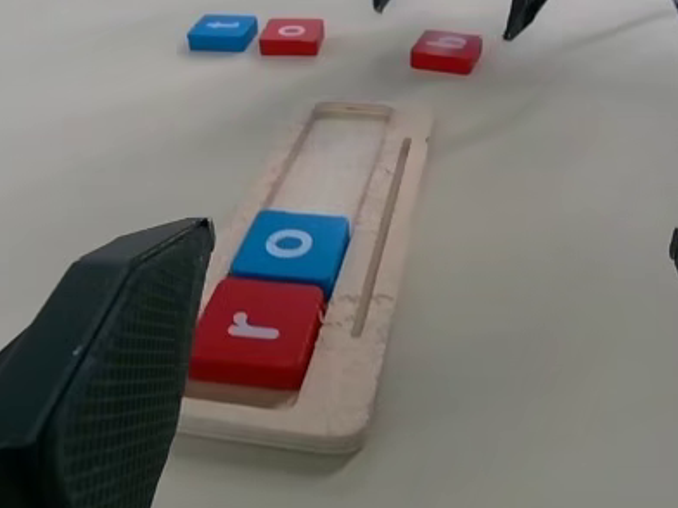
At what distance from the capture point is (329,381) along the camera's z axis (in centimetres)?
18.7

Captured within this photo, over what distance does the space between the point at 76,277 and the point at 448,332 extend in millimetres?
146

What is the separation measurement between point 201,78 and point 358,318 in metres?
0.20

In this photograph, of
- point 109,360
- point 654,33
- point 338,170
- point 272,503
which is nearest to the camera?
point 109,360

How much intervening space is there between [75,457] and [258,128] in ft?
0.83

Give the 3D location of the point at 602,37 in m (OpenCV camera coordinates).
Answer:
(0.152, -0.125, 0.373)

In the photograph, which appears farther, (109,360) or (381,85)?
(381,85)

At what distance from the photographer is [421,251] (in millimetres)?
238

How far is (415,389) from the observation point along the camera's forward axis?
0.19 metres

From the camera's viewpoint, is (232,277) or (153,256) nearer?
(153,256)

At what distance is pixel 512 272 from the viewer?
22.6 centimetres

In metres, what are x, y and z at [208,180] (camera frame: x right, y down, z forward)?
(-0.052, -0.030, 0.277)

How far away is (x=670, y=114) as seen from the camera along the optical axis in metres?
0.30

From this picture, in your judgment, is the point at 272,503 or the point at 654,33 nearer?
the point at 272,503

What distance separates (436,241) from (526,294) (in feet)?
0.13

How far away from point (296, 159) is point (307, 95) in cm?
6.1

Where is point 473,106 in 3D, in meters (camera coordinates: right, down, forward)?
(0.065, -0.071, 0.320)

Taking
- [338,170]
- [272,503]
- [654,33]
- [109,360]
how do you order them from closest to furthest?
[109,360], [272,503], [338,170], [654,33]

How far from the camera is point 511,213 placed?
0.25m

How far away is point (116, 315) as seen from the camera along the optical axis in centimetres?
7.1

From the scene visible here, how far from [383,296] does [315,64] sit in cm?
18.6

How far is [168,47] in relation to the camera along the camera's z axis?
0.39 metres

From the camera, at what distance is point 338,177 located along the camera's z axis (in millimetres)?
266
